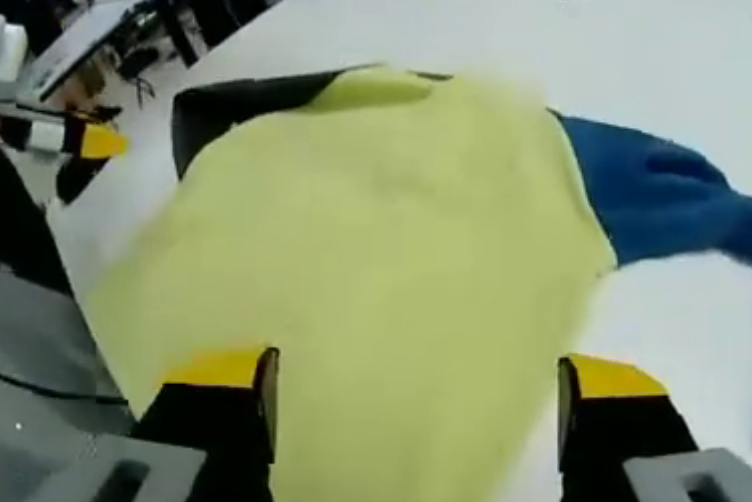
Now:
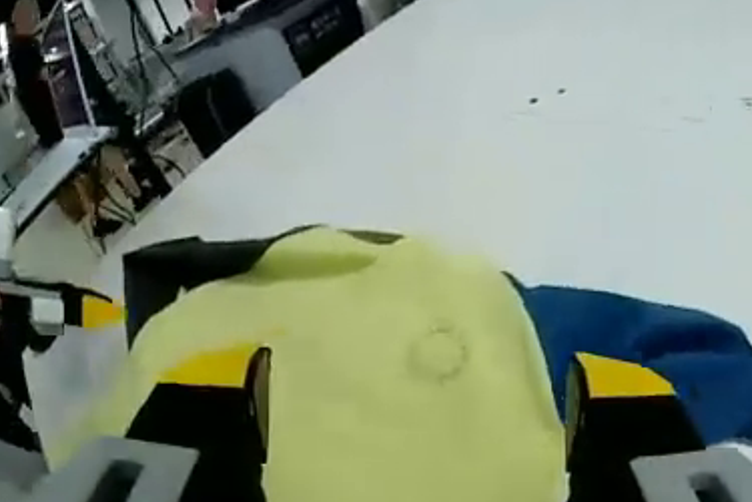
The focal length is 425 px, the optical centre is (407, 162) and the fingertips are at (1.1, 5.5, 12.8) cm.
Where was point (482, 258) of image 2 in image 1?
[529, 97]
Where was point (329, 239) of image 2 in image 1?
[389, 73]
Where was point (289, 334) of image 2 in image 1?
[347, 152]
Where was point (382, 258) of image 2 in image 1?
[436, 92]
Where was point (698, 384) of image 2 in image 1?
[690, 198]
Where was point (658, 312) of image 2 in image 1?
[661, 144]
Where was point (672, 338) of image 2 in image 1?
[670, 162]
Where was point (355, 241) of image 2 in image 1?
[412, 76]
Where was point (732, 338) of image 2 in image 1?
[716, 177]
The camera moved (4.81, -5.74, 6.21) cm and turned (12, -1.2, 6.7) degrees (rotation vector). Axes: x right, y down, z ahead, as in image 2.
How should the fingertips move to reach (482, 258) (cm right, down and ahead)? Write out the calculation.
Same point in image 1: (529, 97)
Lens distortion: too large to triangulate
Estimated depth ~ 28.4 cm
Right of the camera ~ 5.1 cm
Down from the camera ~ 6.6 cm
Offset = (right, down, depth) - fingertips = (5.1, 6.6, 28.4) - (1.1, 5.5, 12.8) = (4.0, 1.1, 15.6) cm
Between the fingers? no
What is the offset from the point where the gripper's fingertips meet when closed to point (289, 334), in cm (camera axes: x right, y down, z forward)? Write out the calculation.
Same point in image 1: (347, 152)
Lens distortion: too large to triangulate
Estimated depth ~ 28.0 cm
Right of the camera ~ -8.5 cm
Down from the camera ~ 12.3 cm
Offset = (right, down, depth) - fingertips = (-8.5, 12.3, 28.0) - (1.1, 5.5, 12.8) = (-9.6, 6.8, 15.2) cm
Between the fingers? no
